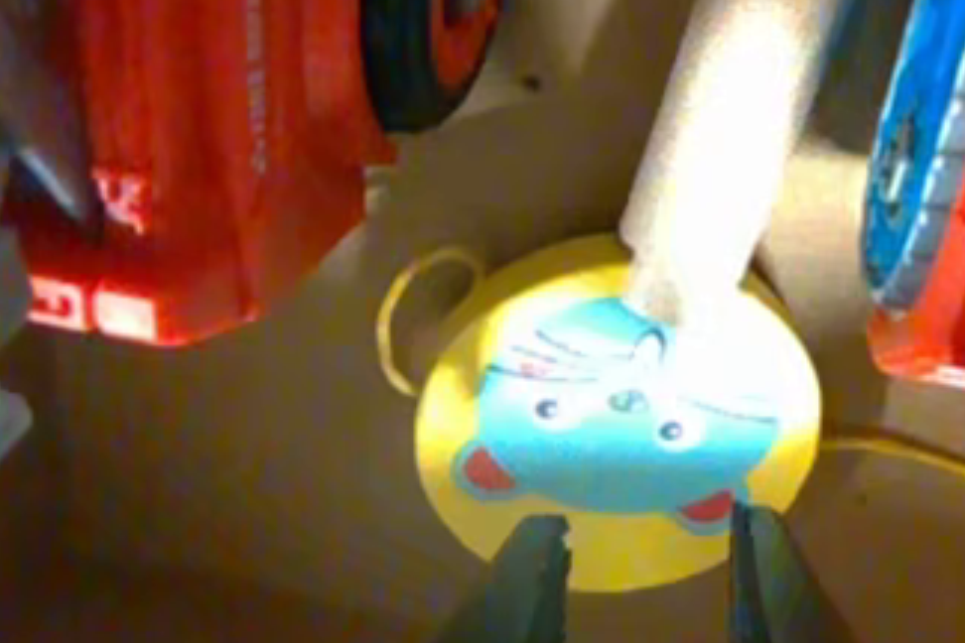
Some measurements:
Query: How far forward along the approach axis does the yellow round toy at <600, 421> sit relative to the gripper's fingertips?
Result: approx. 23 mm
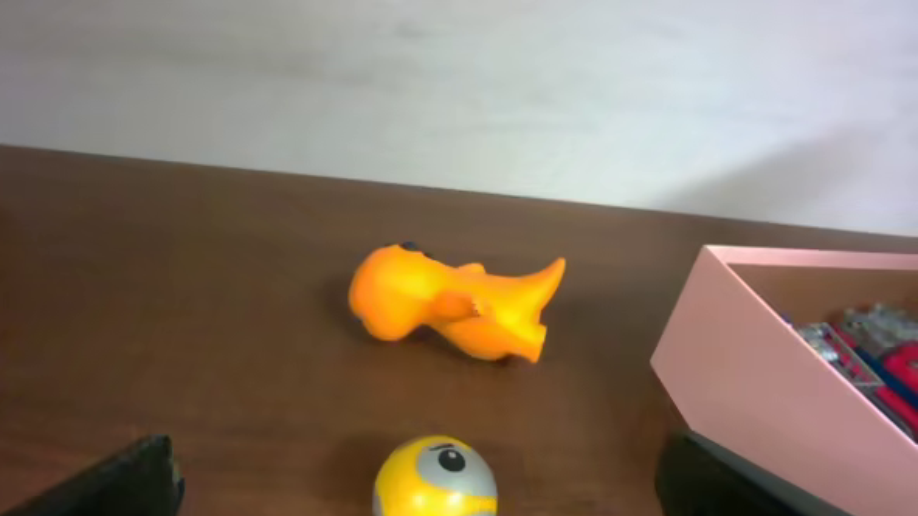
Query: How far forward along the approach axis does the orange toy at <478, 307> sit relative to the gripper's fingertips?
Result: approx. 213 mm
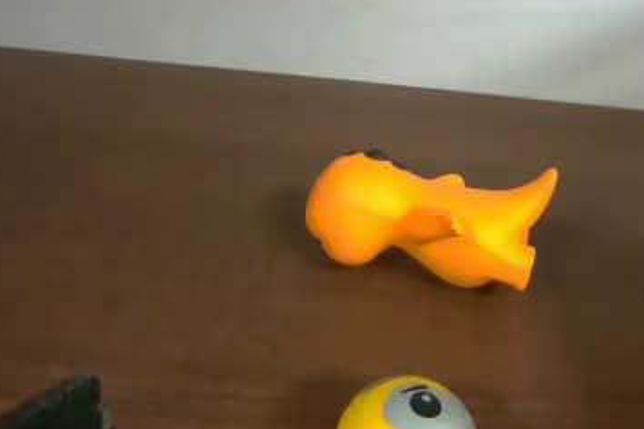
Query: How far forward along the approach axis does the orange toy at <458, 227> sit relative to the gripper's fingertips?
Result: approx. 210 mm
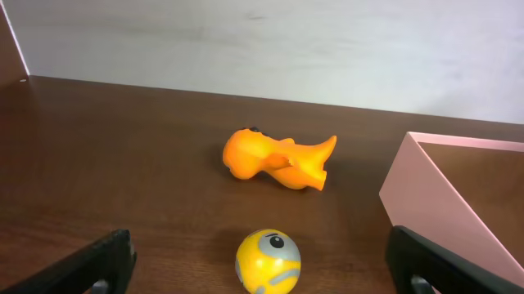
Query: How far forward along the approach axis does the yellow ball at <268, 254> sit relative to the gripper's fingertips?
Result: approx. 88 mm
